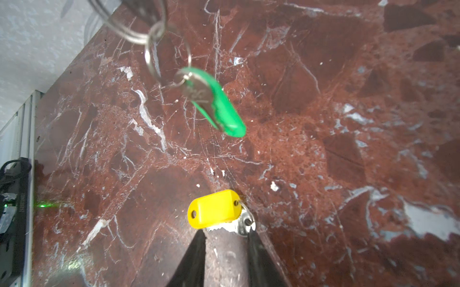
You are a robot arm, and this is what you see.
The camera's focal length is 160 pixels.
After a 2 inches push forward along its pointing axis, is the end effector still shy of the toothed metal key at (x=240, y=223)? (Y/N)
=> N.
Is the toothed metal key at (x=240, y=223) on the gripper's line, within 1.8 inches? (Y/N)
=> Y.
